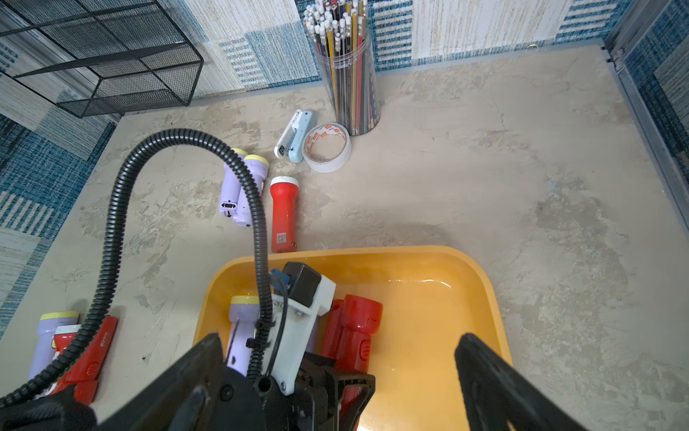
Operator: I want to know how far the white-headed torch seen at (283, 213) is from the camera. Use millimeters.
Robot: 397 mm
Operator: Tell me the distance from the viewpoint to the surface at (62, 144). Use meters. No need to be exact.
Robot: 0.63 m
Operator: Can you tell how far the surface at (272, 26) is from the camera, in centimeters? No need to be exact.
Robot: 49 cm
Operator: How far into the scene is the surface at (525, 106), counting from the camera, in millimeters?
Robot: 402 mm
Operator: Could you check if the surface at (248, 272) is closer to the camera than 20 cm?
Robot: no
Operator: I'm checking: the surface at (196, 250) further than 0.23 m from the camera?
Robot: yes
